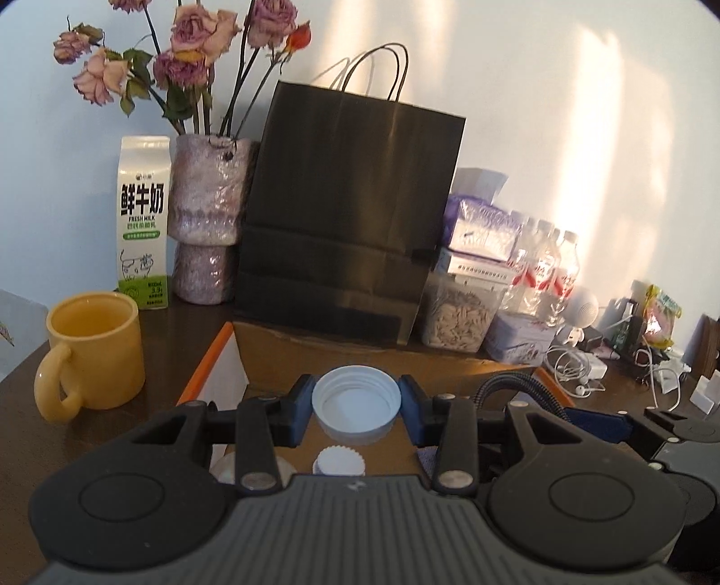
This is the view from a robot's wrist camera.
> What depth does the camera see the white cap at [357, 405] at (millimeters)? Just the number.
134
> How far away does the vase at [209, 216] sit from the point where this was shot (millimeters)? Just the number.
401
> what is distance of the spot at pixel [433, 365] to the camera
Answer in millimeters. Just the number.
319
